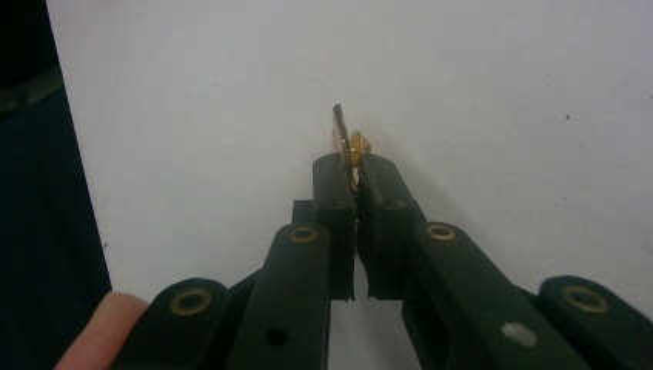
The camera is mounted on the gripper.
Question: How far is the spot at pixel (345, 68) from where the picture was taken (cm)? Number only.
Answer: 14.2

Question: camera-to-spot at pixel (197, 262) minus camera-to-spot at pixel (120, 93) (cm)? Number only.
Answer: -4.5

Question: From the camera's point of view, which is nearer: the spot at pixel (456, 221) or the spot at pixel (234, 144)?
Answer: spot at pixel (456, 221)

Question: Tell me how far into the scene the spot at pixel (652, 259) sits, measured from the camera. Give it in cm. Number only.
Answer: 9.3

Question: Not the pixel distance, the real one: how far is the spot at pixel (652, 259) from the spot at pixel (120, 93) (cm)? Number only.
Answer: 21.3

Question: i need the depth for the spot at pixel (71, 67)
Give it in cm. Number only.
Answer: 17.9

